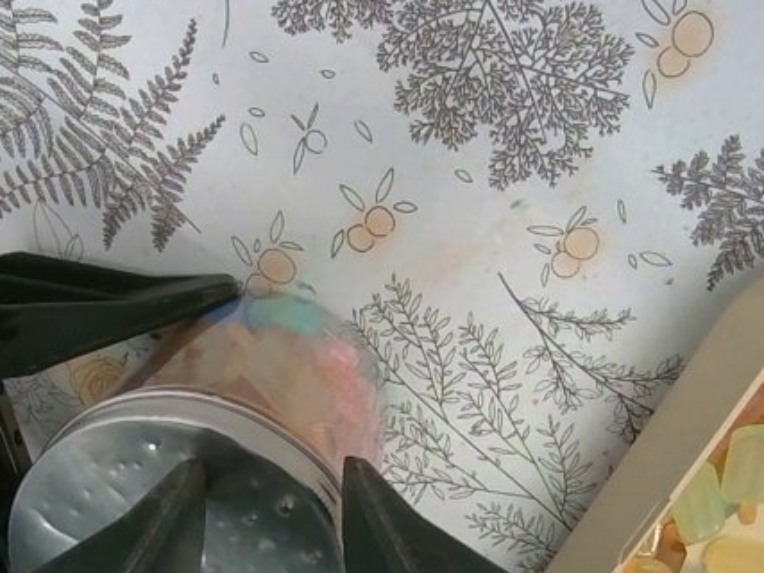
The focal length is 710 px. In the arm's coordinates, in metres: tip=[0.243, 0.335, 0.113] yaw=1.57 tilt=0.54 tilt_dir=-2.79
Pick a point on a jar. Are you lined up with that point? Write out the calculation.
Jar: at (337, 400)
Where the gripper would land: (275, 472)
Gap right in the image ~ 0.005 m
Gap up in the image ~ -0.006 m (measured in the arm's xy plane; from this camera angle, the point appears above the landing spot)
Image right, in the arm's axes = (cos(yaw), sin(yaw)) = (cos(1.57), sin(1.57)) = (0.001, 1.000)
Image up, in the arm's axes = (-sin(yaw), cos(yaw)) = (-1.000, 0.001)
Move = gap right * image right + gap up * image up = 0.005 * (0.001, 1.000) + (-0.006) * (-1.000, 0.001) = (0.006, 0.005) m
Goal = tip + move = (0.243, 0.335) + (0.006, 0.005) = (0.249, 0.340) m
Distance to move = sqrt(0.006**2 + 0.005**2) = 0.008 m
Lined up (within 0.02 m)? 0.008 < 0.02, so yes
